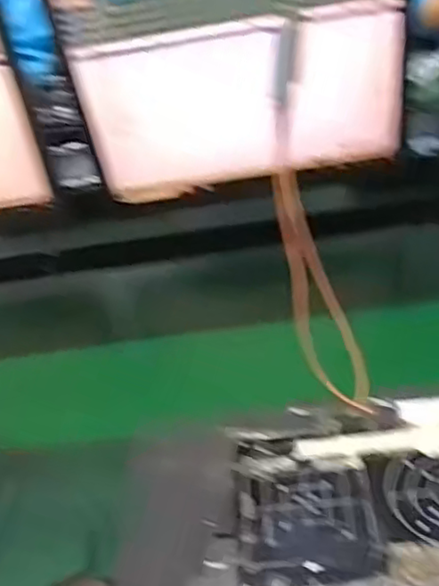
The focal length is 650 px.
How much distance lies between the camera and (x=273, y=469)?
0.49 meters

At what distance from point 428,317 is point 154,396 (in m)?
0.34

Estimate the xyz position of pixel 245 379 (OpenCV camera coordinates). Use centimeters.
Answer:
(3.2, 10.7, 79.8)

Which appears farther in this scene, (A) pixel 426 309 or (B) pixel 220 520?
(A) pixel 426 309

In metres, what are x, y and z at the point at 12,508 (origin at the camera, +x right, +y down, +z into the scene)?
(-0.166, 0.173, 0.519)

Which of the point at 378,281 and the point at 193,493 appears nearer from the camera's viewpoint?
the point at 193,493

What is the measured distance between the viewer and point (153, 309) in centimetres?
82.2

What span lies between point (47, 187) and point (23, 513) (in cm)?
42.0

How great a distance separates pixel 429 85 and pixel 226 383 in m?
0.65

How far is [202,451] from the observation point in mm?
516

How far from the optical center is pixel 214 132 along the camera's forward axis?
75.1cm

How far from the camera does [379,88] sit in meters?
0.73

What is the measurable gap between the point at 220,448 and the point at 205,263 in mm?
336

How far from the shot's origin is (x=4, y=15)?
705mm

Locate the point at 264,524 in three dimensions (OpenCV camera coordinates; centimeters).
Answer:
(3.2, 16.8, 46.1)

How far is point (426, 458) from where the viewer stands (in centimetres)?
48.0

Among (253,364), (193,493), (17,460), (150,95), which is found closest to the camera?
(193,493)

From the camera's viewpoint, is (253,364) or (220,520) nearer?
(220,520)

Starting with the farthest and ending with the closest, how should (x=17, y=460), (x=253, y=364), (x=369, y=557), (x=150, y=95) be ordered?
(x=253, y=364) → (x=150, y=95) → (x=17, y=460) → (x=369, y=557)

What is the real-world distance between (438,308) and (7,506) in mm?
523

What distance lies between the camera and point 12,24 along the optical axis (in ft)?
2.34

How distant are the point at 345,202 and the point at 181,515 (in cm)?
49.9

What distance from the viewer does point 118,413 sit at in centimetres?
74.3
